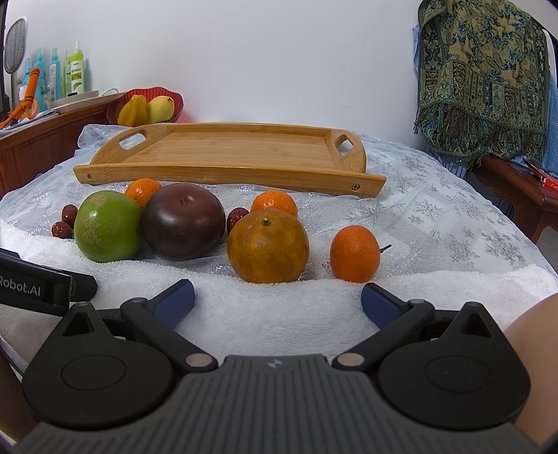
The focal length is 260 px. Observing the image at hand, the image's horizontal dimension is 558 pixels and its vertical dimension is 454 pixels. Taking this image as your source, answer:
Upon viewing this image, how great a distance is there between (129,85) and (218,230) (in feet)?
2.749

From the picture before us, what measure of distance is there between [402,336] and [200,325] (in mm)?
103

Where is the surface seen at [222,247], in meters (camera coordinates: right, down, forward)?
(-0.040, 0.019, 0.196)

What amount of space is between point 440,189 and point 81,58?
100.4cm

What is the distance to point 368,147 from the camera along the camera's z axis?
0.492m

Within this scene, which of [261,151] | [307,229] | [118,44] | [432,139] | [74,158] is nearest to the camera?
[307,229]

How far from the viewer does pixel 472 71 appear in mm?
499

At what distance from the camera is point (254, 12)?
23.02 inches

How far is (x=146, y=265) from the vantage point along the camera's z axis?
0.548ft

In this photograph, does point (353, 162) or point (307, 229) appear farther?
point (353, 162)

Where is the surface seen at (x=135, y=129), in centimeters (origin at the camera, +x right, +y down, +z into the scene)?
(-24.6, -16.3, 38.7)

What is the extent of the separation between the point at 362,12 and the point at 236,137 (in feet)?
1.952

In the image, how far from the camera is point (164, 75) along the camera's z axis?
2.261ft

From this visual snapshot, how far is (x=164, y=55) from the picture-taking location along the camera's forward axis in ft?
2.144

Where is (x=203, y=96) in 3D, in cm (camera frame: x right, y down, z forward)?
(-22.5, -39.3, 72.8)

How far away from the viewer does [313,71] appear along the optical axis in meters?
0.674

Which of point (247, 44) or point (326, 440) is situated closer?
point (326, 440)

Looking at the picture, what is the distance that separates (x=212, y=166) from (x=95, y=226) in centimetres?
13.8

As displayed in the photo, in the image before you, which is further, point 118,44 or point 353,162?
point 118,44

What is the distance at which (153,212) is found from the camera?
6.72 inches

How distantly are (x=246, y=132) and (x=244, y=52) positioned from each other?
381 mm

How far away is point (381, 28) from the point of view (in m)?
0.578

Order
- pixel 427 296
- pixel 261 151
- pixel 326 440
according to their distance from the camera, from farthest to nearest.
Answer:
pixel 261 151 > pixel 427 296 > pixel 326 440
